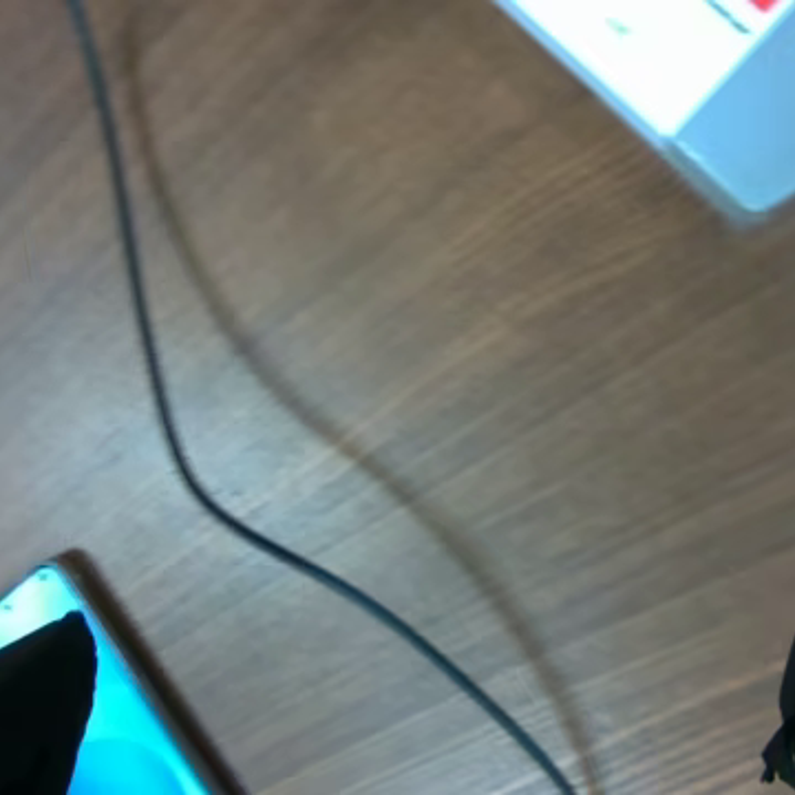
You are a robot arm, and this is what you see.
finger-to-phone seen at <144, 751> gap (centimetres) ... 22.8
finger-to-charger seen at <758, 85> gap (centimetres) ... 14.7
